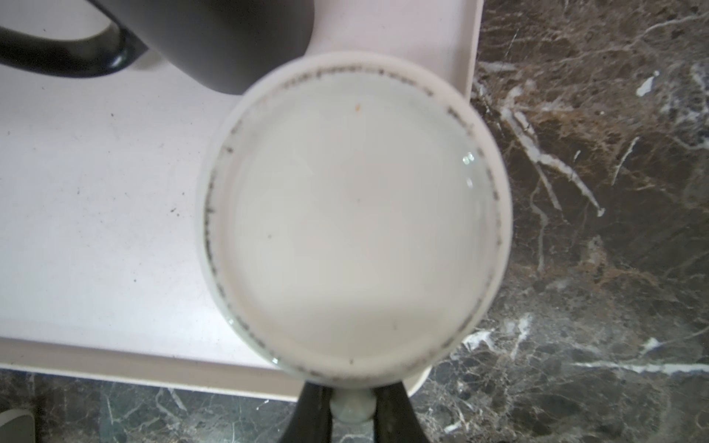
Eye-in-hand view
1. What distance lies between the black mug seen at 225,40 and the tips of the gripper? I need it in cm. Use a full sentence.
Distance from the claw tips to the black mug seen at 225,40 is estimated at 12.2 centimetres.
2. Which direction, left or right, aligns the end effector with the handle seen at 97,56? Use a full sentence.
Relative to the gripper, the handle seen at 97,56 is on the left.
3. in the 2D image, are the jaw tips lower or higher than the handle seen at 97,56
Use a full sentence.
The jaw tips are lower in the 2D image.
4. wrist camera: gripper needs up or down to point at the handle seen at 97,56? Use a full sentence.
Pointing the TCP at the handle seen at 97,56 means moving it in the image up.
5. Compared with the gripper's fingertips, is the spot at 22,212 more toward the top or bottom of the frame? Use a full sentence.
The spot at 22,212 is nearer the top of the frame than the gripper's fingertips.
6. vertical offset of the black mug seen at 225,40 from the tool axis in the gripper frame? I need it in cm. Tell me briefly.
Move 10.2 centimetres up.
